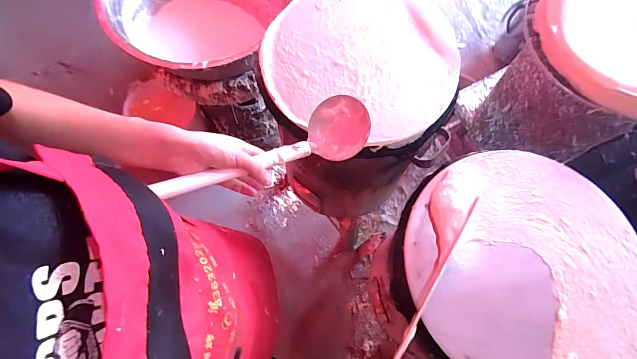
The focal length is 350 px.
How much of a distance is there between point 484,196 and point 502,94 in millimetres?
450

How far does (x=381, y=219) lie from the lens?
1.430m

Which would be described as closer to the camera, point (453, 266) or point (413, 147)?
point (453, 266)

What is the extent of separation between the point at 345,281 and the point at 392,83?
908 millimetres

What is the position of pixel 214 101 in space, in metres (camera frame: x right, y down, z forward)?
(-0.298, -0.223, 0.993)

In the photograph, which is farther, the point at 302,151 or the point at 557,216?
the point at 557,216

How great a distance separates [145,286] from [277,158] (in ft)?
0.778

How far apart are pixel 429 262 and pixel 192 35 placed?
99.0 cm

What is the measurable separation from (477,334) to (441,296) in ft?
0.232

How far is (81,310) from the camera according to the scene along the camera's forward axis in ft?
0.784

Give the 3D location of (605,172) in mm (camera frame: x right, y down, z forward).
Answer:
(967, -24, 1147)

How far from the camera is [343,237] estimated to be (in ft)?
4.498

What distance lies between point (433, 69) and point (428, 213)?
0.968 ft

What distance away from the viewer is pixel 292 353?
1.319m

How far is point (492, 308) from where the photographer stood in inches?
20.36

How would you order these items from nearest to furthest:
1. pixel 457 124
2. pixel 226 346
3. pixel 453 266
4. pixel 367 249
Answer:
1. pixel 226 346
2. pixel 453 266
3. pixel 367 249
4. pixel 457 124

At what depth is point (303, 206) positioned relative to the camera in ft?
4.769

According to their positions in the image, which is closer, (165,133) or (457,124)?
(165,133)

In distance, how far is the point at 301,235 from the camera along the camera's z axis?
141.0 cm

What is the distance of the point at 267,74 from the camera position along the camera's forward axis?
0.659 meters

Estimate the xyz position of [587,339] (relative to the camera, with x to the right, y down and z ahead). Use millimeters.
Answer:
(386, 229, 490)

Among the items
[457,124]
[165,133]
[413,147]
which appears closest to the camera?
[165,133]

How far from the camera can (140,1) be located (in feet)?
3.439
